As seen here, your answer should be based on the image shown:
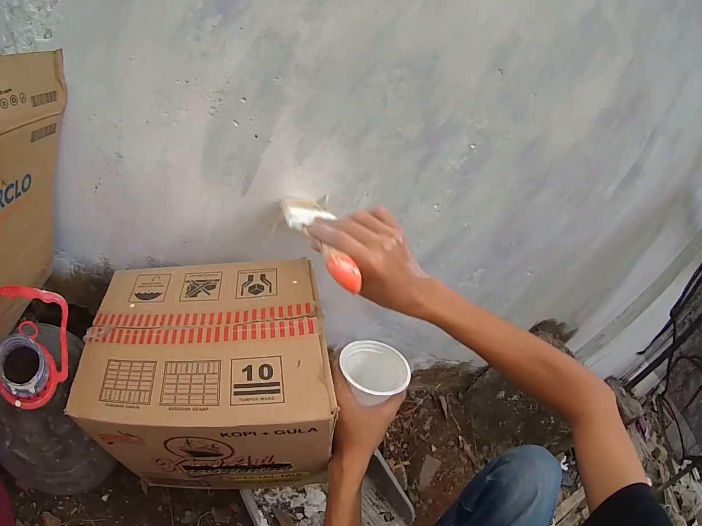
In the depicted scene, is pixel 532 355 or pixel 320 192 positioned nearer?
pixel 532 355

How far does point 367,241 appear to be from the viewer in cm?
32.7

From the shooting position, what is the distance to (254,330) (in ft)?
1.136

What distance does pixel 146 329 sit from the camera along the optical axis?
337 millimetres

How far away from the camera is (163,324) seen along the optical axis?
0.346 m

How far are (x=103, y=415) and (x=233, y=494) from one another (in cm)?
33.8

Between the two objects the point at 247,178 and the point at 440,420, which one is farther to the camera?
the point at 440,420

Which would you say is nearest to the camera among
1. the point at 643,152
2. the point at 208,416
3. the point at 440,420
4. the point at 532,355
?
the point at 208,416

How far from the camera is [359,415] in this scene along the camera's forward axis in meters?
0.369

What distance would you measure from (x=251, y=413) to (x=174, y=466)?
17.9 cm

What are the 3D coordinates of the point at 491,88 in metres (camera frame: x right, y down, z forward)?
(0.184, -0.227, 0.388)

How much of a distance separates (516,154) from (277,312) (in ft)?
1.310

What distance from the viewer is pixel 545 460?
0.330m

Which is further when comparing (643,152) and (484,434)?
(484,434)

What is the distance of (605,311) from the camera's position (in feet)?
2.905

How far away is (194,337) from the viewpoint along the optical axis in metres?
0.335

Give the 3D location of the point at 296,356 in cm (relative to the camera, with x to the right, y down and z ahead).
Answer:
(-5.2, 9.1, 32.8)

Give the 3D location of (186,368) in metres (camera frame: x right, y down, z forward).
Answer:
(-0.161, 0.105, 0.304)

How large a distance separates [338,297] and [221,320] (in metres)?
0.303

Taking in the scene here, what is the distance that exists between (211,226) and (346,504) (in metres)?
0.400

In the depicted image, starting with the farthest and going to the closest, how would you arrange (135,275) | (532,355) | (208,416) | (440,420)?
1. (440,420)
2. (135,275)
3. (532,355)
4. (208,416)

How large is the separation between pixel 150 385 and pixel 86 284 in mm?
357

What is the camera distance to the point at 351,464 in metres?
0.349
